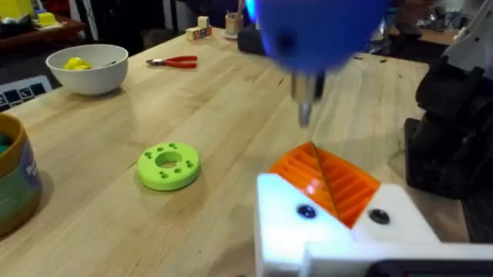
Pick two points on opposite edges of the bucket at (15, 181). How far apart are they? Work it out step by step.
Physical size ≈ 12.0 cm
Edge pixels: (21, 122), (21, 225)
Size in the image = 225 - 122 = 103 px
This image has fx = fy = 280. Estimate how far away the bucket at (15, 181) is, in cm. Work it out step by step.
Distance from the camera = focal length · physical size / size in the image = 280 · 12.0 / 103 = 32.6 cm
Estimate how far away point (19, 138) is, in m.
0.303
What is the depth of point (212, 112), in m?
0.556
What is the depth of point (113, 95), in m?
0.601
